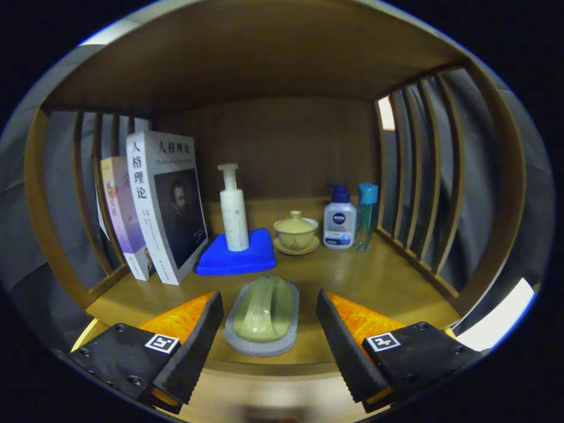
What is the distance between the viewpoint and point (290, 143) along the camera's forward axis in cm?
39.6

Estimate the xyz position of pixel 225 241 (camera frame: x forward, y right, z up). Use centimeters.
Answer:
(38.0, -11.3, -7.0)

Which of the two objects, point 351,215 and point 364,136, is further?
point 364,136

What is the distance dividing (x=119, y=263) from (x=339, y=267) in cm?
40.4

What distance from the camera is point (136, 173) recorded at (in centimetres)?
20.5

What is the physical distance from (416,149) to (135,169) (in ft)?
1.350

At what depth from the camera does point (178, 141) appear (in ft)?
0.936

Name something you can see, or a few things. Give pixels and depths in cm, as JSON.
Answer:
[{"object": "wooden countertop", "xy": [363, 282], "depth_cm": 25.2}, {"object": "folded blue cloth", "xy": [235, 258], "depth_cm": 30.3}, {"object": "saucer", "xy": [296, 251], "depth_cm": 33.6}, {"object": "white pump bottle", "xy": [233, 207], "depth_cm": 33.4}, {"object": "slim teal bottle", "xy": [366, 215], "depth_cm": 32.3}]

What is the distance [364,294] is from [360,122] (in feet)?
1.279

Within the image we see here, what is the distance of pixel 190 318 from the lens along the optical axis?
0.093 metres

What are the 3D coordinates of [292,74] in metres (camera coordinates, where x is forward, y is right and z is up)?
(0.247, 0.020, 0.263)

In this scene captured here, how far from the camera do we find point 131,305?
0.190m

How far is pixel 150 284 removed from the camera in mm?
248

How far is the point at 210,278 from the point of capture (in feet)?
0.923

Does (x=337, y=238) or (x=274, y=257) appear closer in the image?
(x=274, y=257)

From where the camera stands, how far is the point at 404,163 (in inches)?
11.41

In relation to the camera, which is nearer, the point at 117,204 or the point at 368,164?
the point at 117,204

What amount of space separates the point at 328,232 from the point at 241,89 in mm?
361
